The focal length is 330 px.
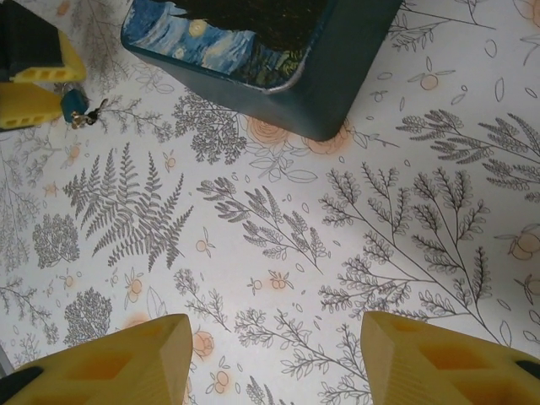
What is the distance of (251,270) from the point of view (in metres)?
0.215

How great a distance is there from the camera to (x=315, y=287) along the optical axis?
0.640 ft

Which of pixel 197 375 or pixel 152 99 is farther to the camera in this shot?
pixel 152 99

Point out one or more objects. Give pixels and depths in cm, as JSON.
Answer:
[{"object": "padlock", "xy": [74, 103], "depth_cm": 30.0}]

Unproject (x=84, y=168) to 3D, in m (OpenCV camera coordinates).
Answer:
(-0.175, -0.032, 0.307)

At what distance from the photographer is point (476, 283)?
16.2 centimetres

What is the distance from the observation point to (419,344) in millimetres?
71

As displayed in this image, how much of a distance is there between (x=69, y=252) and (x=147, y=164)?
11.3cm

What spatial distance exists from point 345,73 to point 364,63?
2.7 centimetres

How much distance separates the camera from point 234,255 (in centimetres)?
22.2

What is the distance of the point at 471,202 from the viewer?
0.553ft

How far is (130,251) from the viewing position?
26.4 centimetres

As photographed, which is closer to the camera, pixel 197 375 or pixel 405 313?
pixel 405 313

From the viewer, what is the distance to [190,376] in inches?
8.68

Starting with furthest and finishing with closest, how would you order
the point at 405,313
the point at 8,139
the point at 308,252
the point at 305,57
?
the point at 8,139
the point at 308,252
the point at 405,313
the point at 305,57

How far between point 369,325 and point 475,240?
4.34 inches

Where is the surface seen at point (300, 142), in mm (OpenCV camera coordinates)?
(19, -39, 216)

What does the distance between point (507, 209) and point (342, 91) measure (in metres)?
0.103
